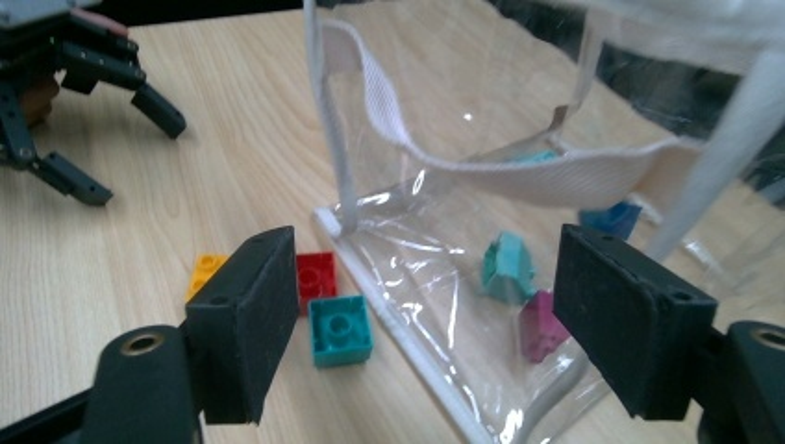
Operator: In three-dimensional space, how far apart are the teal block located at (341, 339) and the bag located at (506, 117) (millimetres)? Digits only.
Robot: 283
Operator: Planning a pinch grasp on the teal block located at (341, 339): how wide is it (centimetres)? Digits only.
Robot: 3.1
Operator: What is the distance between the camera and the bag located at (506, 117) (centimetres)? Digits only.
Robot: 39.7
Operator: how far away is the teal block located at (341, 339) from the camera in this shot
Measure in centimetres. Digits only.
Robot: 21.5
